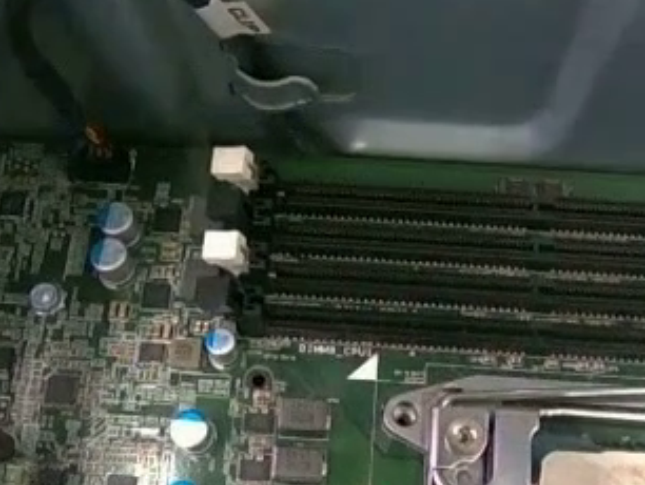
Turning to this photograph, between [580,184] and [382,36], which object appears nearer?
[382,36]

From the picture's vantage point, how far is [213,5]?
166 mm

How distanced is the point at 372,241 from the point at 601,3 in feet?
0.224

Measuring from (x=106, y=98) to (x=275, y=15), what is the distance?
0.151 ft

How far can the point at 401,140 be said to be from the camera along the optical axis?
0.666 feet

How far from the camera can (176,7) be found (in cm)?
16.6

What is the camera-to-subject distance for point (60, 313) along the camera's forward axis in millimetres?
189

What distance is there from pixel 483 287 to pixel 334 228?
3.6 cm

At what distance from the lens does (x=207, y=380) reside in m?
0.181

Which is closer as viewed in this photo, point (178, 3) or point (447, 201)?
point (178, 3)

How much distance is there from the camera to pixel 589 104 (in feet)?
0.601

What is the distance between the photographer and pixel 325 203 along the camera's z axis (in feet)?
0.637

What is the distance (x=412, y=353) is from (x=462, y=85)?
59 mm

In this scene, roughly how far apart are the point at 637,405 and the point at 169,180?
11.8 centimetres

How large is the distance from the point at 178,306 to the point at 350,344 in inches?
1.57

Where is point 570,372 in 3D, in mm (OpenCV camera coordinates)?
(54, 28, 179)

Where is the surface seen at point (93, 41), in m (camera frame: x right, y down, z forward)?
(-0.046, -0.040, 0.176)

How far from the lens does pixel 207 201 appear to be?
0.594ft

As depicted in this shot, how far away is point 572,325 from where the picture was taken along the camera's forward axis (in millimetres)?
183

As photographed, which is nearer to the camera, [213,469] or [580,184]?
[213,469]

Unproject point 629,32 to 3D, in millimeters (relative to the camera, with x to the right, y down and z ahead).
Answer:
(58, -39, 162)
